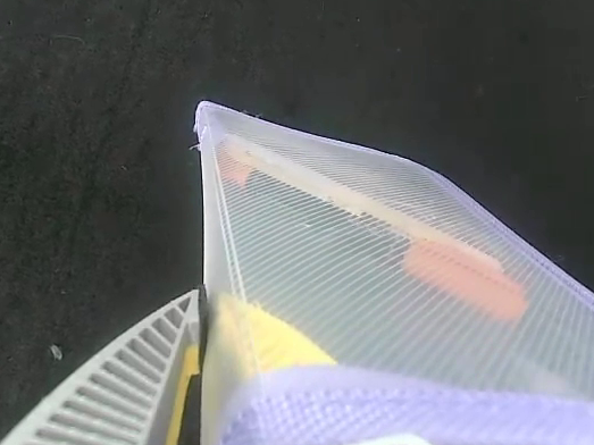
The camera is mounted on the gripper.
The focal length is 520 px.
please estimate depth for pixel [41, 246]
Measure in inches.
9.6 inches
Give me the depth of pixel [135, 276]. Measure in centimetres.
25.4 centimetres
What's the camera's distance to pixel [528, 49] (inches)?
11.6 inches
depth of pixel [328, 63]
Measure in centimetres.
27.3 centimetres
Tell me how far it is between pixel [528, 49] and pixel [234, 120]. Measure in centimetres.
17.0 centimetres
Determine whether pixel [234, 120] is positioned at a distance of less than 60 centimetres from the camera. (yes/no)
yes
